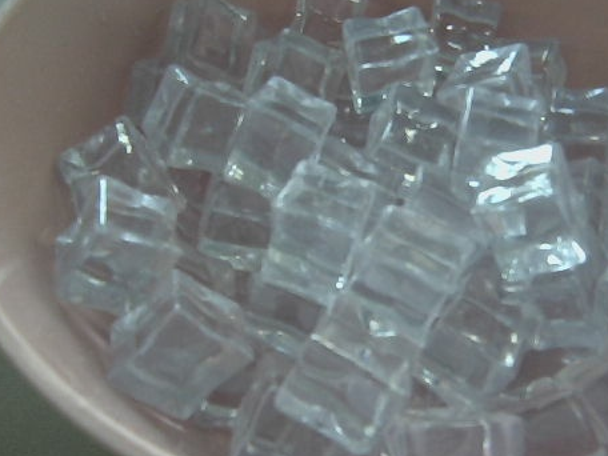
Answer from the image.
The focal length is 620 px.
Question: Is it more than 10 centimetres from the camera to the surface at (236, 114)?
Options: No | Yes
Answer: Yes

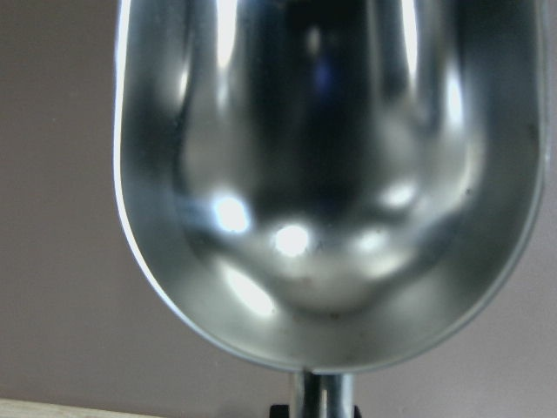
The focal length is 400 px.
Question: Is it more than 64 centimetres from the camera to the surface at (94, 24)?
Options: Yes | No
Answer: No

